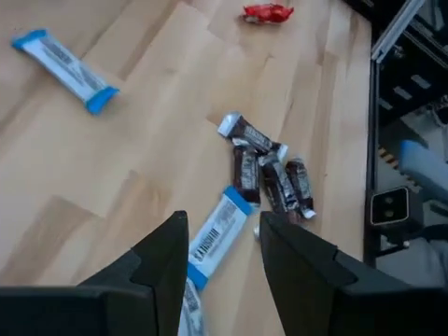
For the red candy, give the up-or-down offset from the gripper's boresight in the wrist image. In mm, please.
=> 114 up
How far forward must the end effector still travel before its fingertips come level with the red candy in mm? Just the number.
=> 359
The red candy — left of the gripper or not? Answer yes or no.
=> No.
